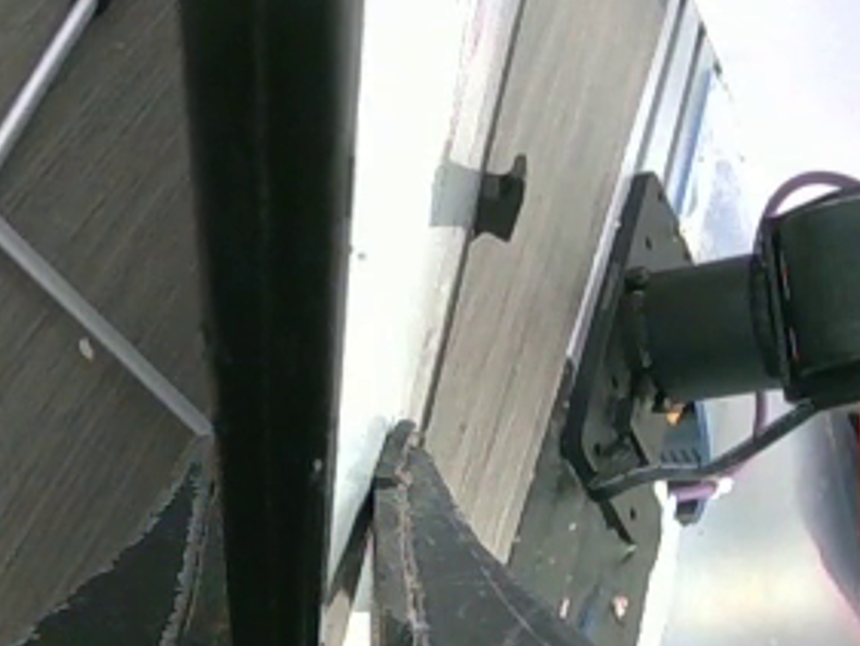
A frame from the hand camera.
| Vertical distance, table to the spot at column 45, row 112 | 0.0 inches |
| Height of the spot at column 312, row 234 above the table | 6.4 inches |
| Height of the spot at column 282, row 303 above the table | 6.3 inches |
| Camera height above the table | 7.9 inches |
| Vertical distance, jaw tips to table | 4.4 inches |
